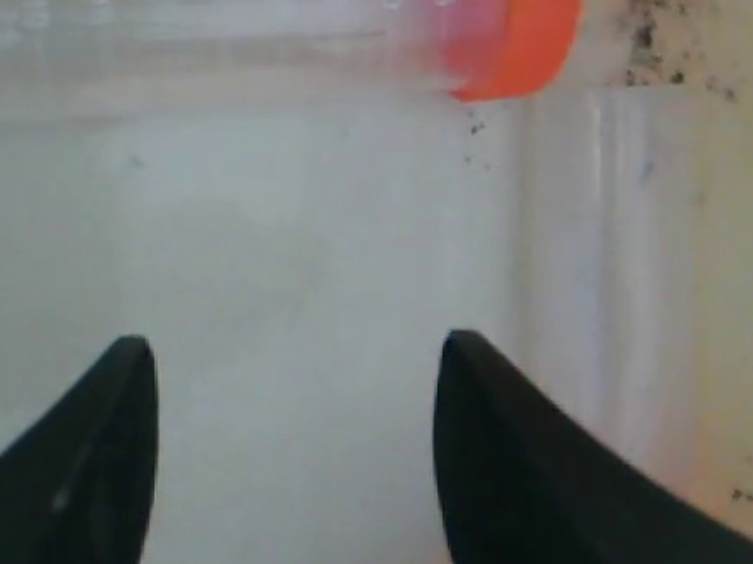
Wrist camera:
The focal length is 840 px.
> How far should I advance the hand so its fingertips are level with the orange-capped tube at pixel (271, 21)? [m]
0.045
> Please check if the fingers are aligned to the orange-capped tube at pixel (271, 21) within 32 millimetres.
no
